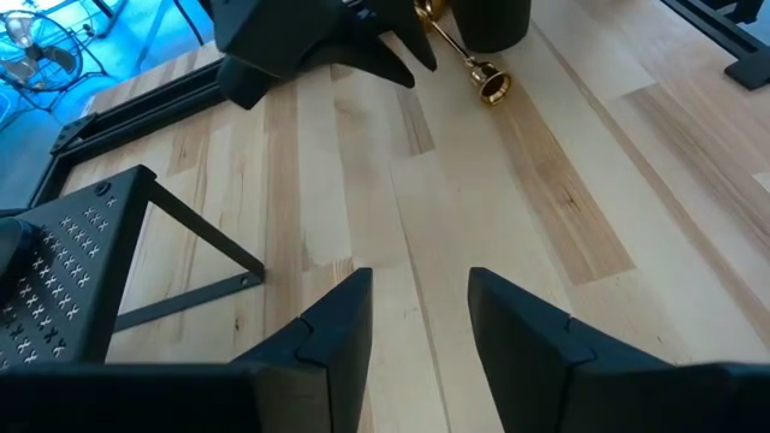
(1) From the tips of the fingers, how far forward along the approach axis is the short gold holder at (472, 60)?
Solution: About 34.3 cm
(2) gripper has to go right for the short gold holder at (472, 60)? Write 1 for yes and 0 for no.
Solution: 1
(3) Relative to the claw's center line in the wrist camera, how far up or down is the short gold holder at (472, 60)?
Solution: Up: 7.3 cm
